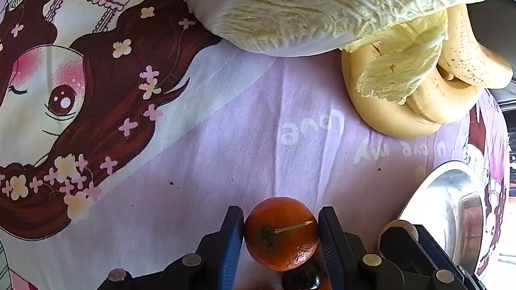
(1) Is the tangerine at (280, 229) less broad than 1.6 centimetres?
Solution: nope
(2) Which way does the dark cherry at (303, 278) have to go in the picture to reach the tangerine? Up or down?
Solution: up
